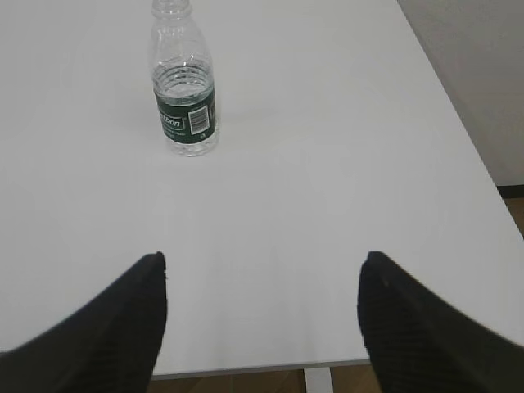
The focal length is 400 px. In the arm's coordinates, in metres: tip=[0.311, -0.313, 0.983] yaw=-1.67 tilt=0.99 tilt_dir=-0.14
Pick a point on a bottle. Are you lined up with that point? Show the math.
Bottle: at (185, 86)
Where the gripper would land if it went straight down: (237, 374)
Gap right in the picture ≈ -0.054 m
Gap up in the picture ≈ 0.237 m
Picture right, in the arm's axes = (cos(yaw), sin(yaw)) = (cos(-1.67), sin(-1.67)) = (-0.099, -0.995)
Picture up, in the arm's axes = (-sin(yaw), cos(yaw)) = (0.995, -0.099)
Move = gap right × picture right + gap up × picture up = -0.054 × (-0.099, -0.995) + 0.237 × (0.995, -0.099) = (0.241, 0.030) m
Goal = tip + move = (0.311, -0.313) + (0.241, 0.030) = (0.552, -0.283) m
Distance to move = √(0.241² + 0.030²) = 0.243 m
Lined up (within 0.02 m)? 0.243 ≥ 0.02, so no
